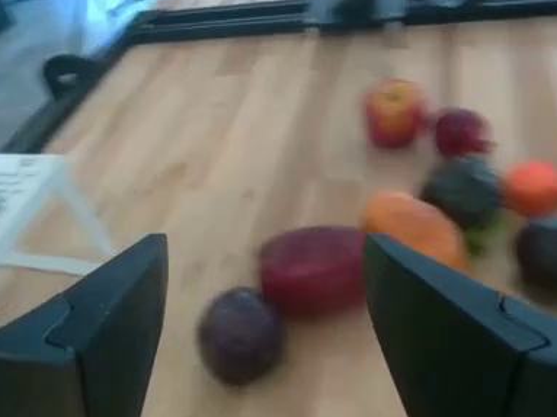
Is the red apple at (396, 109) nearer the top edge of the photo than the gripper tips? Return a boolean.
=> True
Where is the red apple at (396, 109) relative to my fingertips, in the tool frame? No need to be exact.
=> 14 centimeters to the right, 4 centimeters down and 33 centimeters forward
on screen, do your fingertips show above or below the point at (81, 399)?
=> Above
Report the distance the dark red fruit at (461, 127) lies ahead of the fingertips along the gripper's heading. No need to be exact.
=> About 31 centimeters
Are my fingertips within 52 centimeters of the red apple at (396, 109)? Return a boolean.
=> True
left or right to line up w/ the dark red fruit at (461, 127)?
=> Right
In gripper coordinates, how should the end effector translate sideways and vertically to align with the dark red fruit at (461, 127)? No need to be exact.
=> 19 centimeters to the right and 5 centimeters down
